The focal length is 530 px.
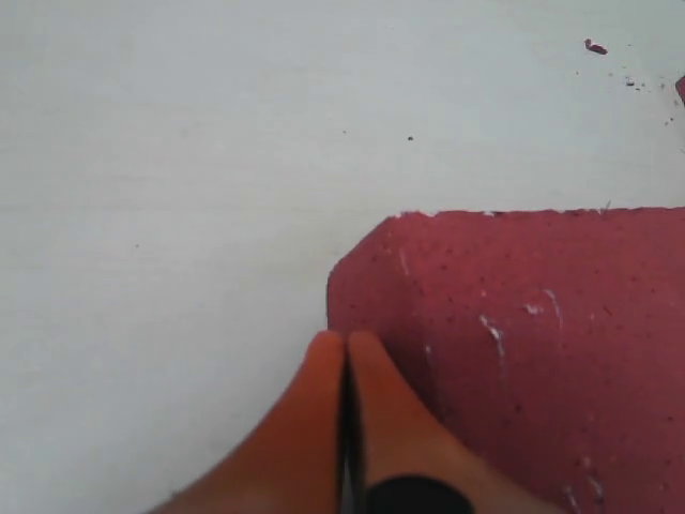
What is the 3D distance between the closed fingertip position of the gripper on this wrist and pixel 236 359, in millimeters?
50

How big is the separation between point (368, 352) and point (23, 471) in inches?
3.62

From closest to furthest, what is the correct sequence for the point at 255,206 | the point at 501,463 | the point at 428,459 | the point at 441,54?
1. the point at 428,459
2. the point at 501,463
3. the point at 255,206
4. the point at 441,54

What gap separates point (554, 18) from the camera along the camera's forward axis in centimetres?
30.7

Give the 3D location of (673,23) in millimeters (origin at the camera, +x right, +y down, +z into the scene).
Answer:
(223, -140, 355)

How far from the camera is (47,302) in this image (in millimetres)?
147

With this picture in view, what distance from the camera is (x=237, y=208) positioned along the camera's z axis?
180 mm

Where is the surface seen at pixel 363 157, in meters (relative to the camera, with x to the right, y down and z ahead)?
(0.009, -0.030, 0.210)

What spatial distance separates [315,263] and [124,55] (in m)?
0.10

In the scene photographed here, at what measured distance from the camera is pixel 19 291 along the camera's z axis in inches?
5.73

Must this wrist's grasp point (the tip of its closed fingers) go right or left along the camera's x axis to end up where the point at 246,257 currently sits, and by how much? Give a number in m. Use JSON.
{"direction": "left", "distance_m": 0.032}

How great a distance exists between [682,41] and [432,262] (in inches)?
13.12

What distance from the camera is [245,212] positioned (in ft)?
0.59

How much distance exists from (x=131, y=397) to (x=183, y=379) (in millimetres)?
14

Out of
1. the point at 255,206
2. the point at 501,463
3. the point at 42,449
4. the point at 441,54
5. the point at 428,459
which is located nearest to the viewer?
the point at 428,459

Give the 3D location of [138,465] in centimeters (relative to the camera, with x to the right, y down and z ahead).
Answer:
(-5.2, 5.9, 13.7)

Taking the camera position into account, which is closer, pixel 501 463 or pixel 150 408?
pixel 501 463

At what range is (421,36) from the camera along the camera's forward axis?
0.26 metres

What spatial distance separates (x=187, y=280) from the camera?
16.3 centimetres

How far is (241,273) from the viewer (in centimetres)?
17.0

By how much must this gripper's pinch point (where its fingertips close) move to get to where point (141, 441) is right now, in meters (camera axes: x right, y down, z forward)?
(-0.054, 0.023, 0.020)

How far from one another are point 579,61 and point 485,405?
251 mm

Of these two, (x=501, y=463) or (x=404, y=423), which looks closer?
(x=404, y=423)

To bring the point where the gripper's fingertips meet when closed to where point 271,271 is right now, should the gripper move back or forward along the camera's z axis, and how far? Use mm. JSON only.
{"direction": "forward", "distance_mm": 54}

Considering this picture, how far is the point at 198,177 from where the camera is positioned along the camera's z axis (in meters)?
0.18

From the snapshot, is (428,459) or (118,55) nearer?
(428,459)
